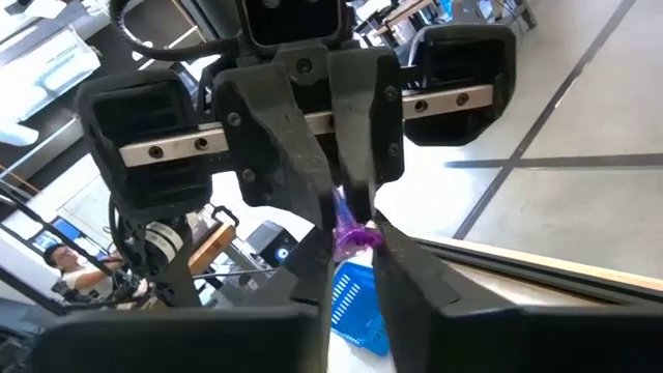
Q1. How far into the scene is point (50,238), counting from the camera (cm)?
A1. 291.8 cm

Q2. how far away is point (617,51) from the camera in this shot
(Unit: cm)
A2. 209.9 cm

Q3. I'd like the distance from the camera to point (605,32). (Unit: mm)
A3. 2352 mm

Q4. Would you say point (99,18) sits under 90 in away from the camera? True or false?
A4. false

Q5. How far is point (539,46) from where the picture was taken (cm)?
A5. 286.9 cm

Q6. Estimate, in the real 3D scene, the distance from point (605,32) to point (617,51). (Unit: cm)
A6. 36.8 cm

